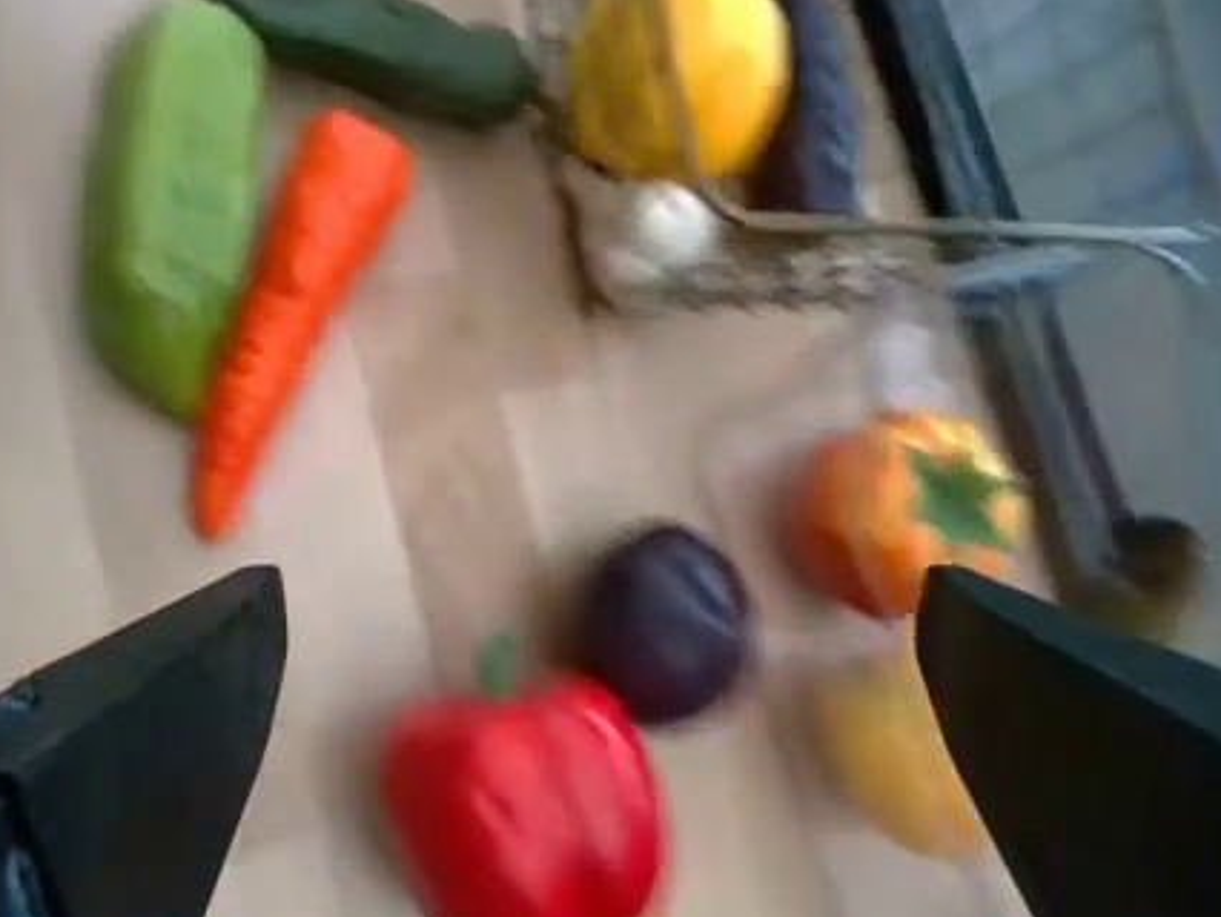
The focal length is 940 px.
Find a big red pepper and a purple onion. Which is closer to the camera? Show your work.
Big red pepper: pixel (523, 812), depth ≈ 23.8 cm
Purple onion: pixel (663, 611), depth ≈ 29.4 cm
Compare the depths: 23.8 < 29.4
Closer to the camera: big red pepper
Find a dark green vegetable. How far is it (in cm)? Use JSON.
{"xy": [368, 44], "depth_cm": 31.7}
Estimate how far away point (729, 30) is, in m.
0.326
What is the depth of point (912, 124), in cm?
45.1
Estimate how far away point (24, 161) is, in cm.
29.6
